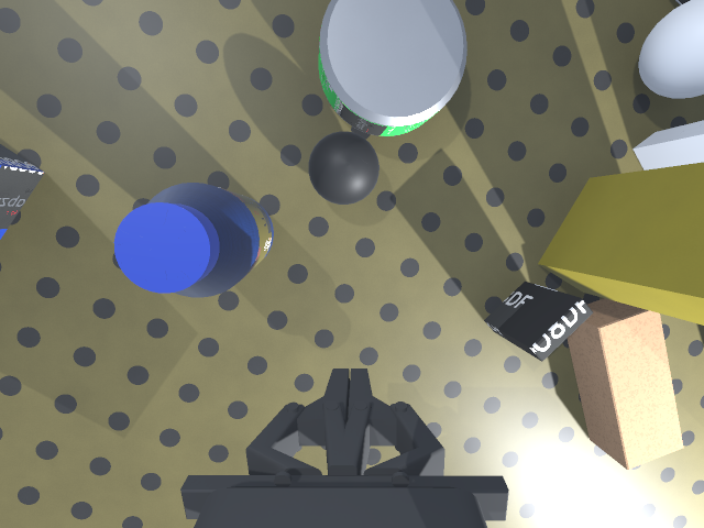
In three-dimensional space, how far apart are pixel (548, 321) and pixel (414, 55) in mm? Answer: 172
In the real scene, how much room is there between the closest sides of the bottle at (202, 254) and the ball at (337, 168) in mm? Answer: 33
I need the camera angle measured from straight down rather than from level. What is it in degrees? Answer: 10
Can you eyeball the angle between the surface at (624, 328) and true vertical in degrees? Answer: 90
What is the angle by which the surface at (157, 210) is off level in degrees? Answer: 0
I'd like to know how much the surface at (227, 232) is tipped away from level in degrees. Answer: 64
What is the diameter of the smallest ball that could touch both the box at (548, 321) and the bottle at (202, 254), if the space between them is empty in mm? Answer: 160
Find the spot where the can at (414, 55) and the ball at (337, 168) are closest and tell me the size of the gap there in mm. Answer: 8
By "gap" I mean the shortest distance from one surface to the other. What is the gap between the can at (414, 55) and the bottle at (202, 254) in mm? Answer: 76
